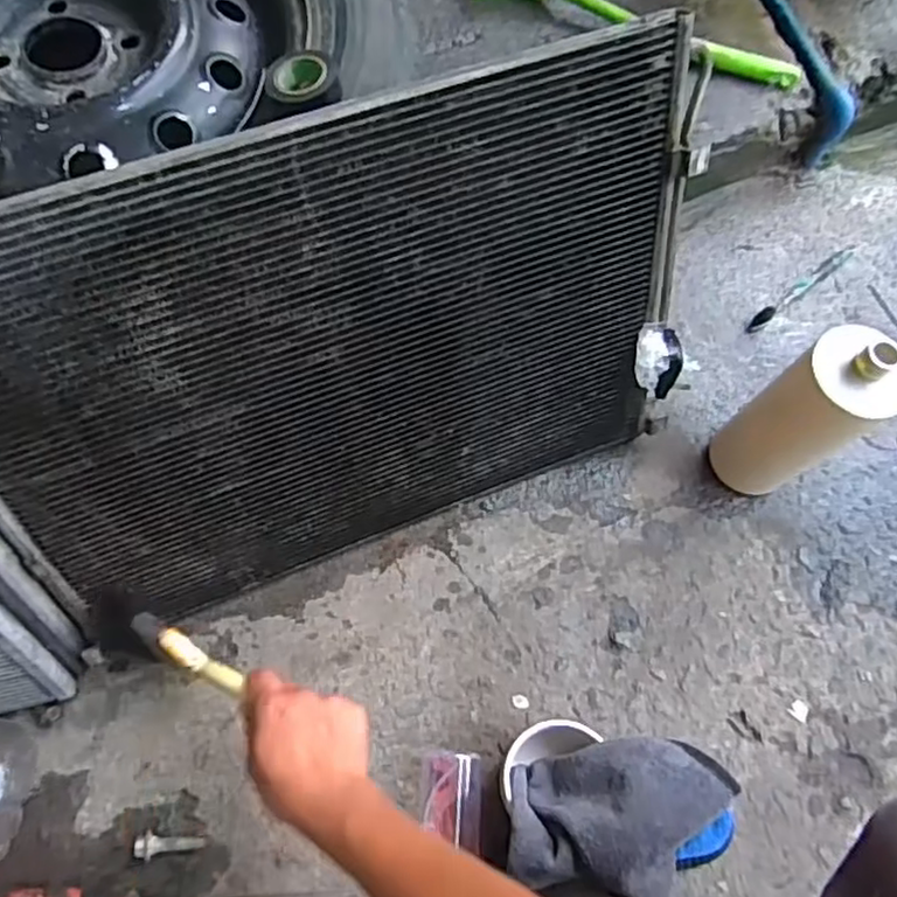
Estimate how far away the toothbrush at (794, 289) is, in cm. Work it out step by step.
Edge pixels: (745, 331), (854, 248)
Real span parallel to the image plane ≈ 15.3 cm
Apparent span = √((854 - 745)² + (331 - 248)²) = 137 px
Focal length ≈ 740 px
Depth = focal length · real span / apparent span = 740 · 15.3 / 137 = 82.6 cm
